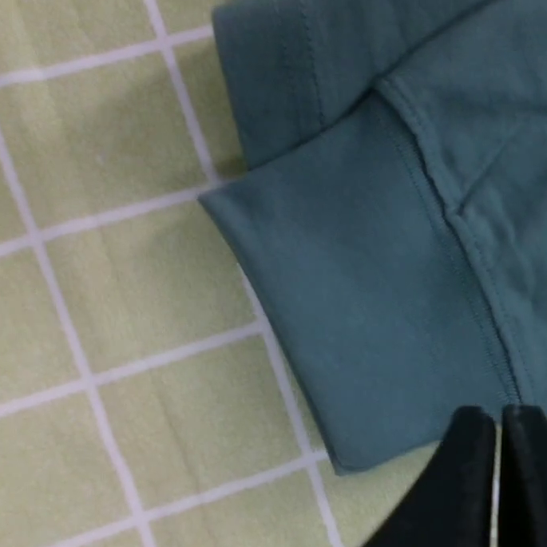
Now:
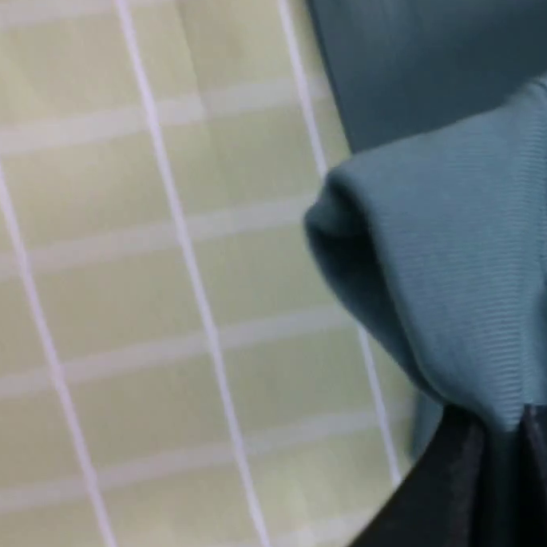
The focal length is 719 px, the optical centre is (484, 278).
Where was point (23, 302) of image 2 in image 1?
out of view
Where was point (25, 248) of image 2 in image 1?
out of view
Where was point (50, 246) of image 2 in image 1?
out of view
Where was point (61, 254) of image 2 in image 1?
out of view
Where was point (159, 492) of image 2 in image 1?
out of view
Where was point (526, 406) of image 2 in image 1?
on the gripper
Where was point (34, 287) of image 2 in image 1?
out of view
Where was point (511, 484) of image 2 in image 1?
on the gripper
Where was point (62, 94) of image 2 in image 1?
out of view
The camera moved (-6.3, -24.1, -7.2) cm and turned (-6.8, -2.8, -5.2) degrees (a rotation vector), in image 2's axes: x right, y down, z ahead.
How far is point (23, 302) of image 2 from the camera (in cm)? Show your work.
Match in image 1: out of view, so can't triangulate
Estimated depth ≈ 22.0 cm
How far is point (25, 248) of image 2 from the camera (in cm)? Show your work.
Match in image 1: out of view, so can't triangulate
Estimated depth ≈ 21.8 cm
